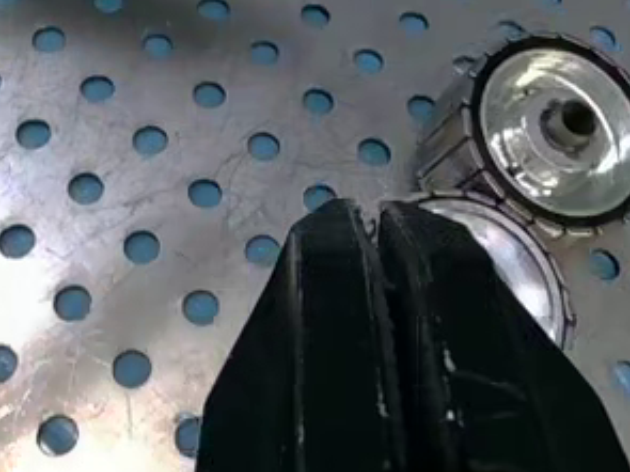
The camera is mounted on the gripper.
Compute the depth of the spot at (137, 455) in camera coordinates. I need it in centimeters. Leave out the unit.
13.4
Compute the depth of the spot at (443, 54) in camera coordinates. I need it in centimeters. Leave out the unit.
17.7
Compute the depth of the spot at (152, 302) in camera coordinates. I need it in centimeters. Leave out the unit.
14.4
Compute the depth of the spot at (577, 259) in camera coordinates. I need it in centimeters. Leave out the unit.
16.6
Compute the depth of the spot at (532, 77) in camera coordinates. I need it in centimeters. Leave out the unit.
15.7
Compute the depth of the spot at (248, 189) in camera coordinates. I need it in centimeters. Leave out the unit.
15.6
